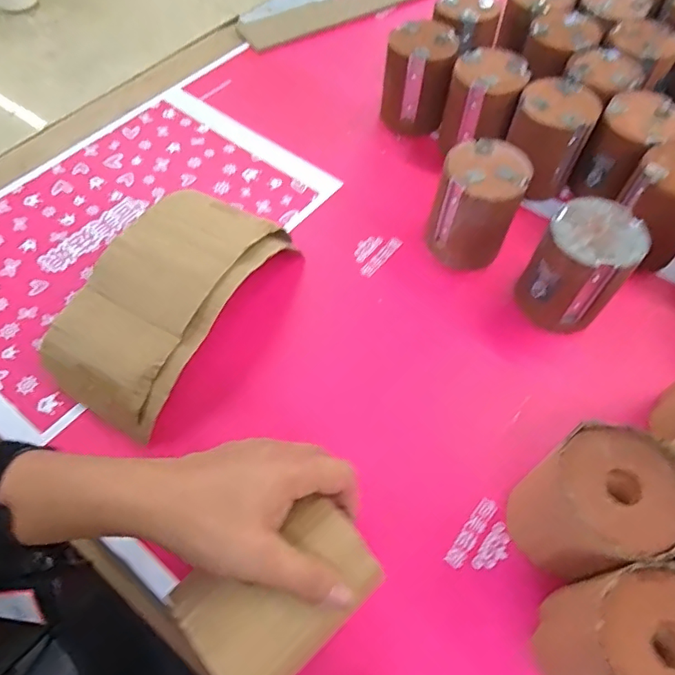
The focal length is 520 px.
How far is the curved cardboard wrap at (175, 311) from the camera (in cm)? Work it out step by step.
Opposite edges: (231, 206), (82, 405)
Real size ≈ 22.5 cm
Apparent size = √((231 - 82)² + (405 - 206)²) = 249 px
Distance = focal length × real size / apparent size = 520 × 22.5 / 249 = 47.0 cm
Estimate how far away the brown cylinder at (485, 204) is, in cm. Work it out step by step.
Opposite edges: (503, 140), (450, 268)
Real size ≈ 13.6 cm
Apparent size = √((503 - 450)² + (268 - 140)²) = 139 px
Distance = focal length × real size / apparent size = 520 × 13.6 / 139 = 50.9 cm
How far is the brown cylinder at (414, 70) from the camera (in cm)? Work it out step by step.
Opposite edges: (426, 19), (410, 136)
Real size ≈ 14.1 cm
Apparent size = √((426 - 410)² + (136 - 19)²) = 118 px
Distance = focal length × real size / apparent size = 520 × 14.1 / 118 = 62.1 cm
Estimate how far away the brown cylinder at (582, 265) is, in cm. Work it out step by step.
Opposite edges: (625, 207), (531, 321)
Real size ≈ 13.6 cm
Apparent size = √((625 - 531)² + (321 - 207)²) = 148 px
Distance = focal length × real size / apparent size = 520 × 13.6 / 148 = 47.8 cm
